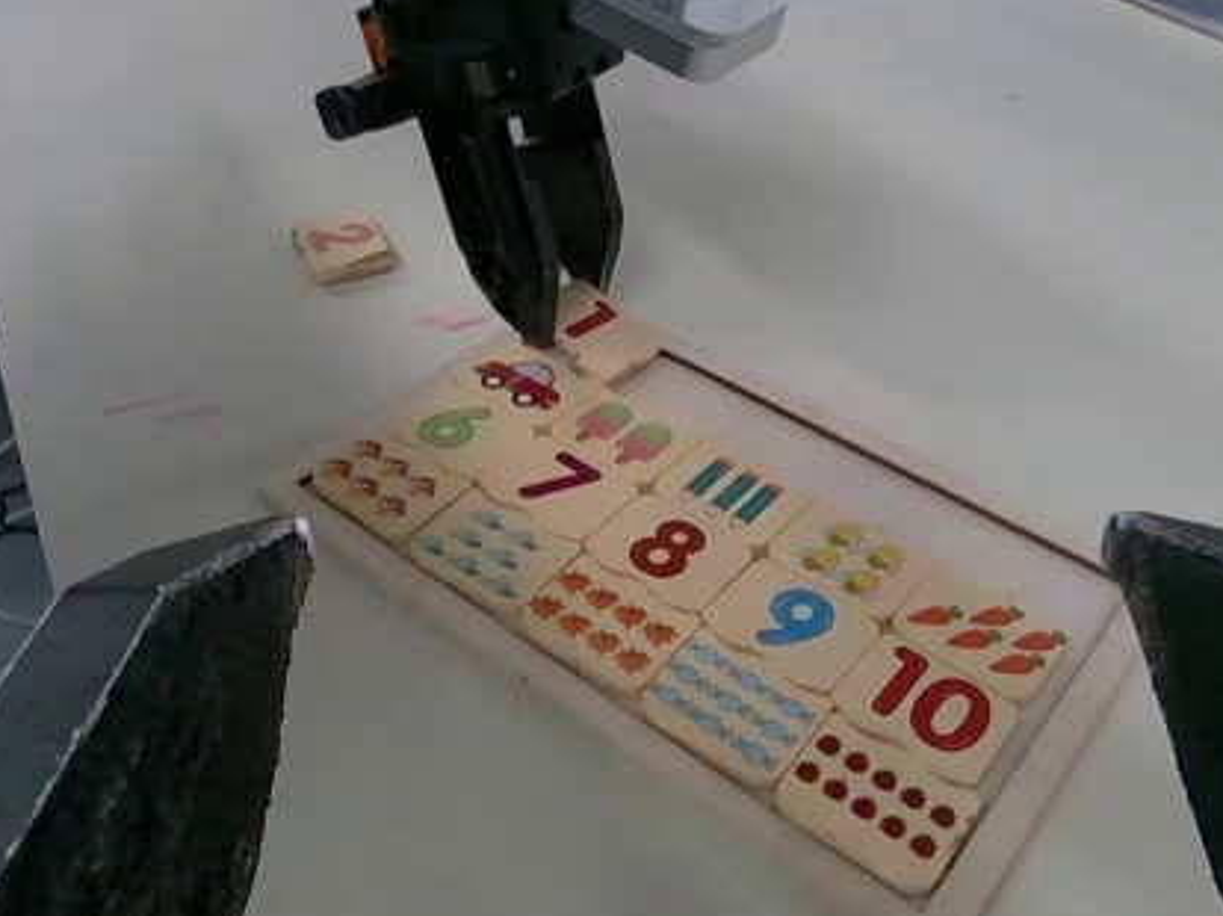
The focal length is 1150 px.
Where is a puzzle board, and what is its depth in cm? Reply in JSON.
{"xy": [867, 663], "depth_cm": 25.9}
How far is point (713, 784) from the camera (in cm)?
23.6
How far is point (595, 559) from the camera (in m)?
0.282
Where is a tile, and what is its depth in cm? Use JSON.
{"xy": [858, 790], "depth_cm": 23.4}
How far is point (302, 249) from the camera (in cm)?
38.8
